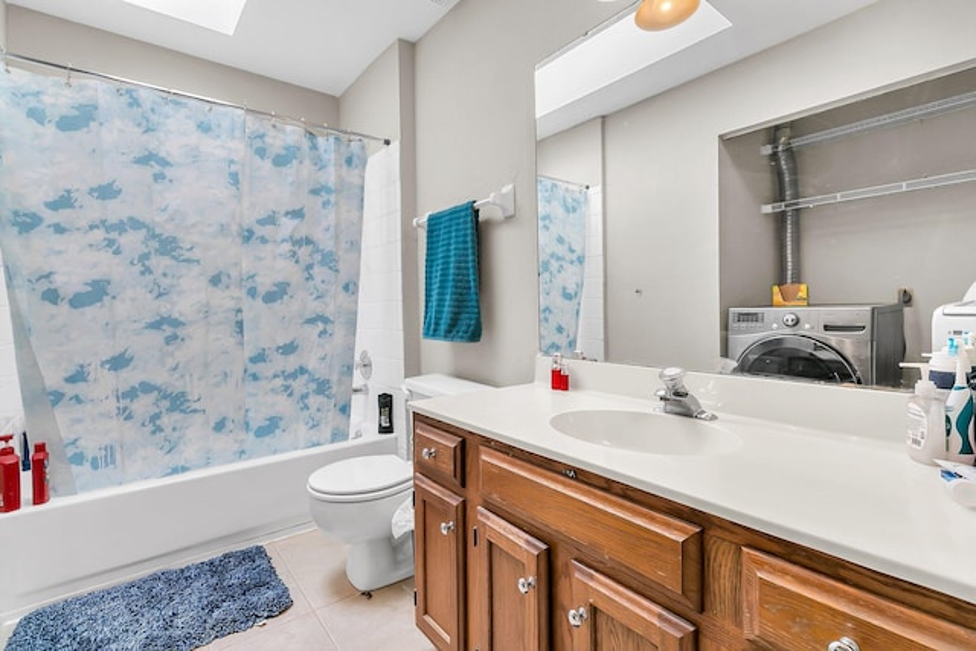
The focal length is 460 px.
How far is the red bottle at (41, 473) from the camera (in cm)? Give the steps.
Edge pixels: (39, 442), (40, 504)
Actual size: about 23.4 cm
Size in the image = sqrt((40 - 39)^2 + (504 - 442)^2) = 62 px
Depth = focal length * actual size / size in the image = 460 * 23.4 / 62 = 173.6 cm
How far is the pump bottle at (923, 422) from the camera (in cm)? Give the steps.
Edge pixels: (926, 379), (926, 464)
Actual size: about 14.7 cm
Size in the image = 464 - 379 = 85 px
Depth = focal length * actual size / size in the image = 460 * 14.7 / 85 = 79.6 cm
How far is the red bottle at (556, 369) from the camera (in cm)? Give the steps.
Edge pixels: (556, 352), (554, 390)
Actual size: about 13.0 cm
Size in the image = sqrt((556 - 554)^2 + (390 - 352)^2) = 38 px
Depth = focal length * actual size / size in the image = 460 * 13.0 / 38 = 157.4 cm
